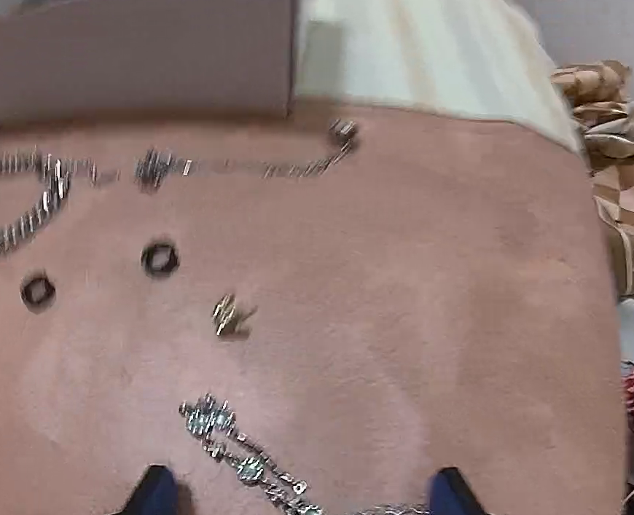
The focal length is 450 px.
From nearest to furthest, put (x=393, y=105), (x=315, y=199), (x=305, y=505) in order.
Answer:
(x=305, y=505), (x=315, y=199), (x=393, y=105)

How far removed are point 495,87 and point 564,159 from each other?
61 millimetres

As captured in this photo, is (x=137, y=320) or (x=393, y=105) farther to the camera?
(x=393, y=105)

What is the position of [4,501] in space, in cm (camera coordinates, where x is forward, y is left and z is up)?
(10.3, 10.2, -7.2)

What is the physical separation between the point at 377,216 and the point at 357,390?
0.07 metres

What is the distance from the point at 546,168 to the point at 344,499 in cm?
18.5

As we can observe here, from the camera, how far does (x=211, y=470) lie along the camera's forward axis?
11.7 cm

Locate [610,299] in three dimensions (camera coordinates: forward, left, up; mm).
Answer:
(169, -130, -11)

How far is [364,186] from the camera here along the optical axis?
0.18 m

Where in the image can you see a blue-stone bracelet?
(278,482)

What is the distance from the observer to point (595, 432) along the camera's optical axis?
0.431ft

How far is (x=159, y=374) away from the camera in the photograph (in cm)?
13.2

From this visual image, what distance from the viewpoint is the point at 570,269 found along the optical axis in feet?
0.56

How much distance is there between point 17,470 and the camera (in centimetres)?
10.9

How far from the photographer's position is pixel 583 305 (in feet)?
0.53

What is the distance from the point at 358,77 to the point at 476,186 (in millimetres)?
91

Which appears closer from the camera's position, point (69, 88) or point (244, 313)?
point (244, 313)

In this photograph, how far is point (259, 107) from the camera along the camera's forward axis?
0.20 meters
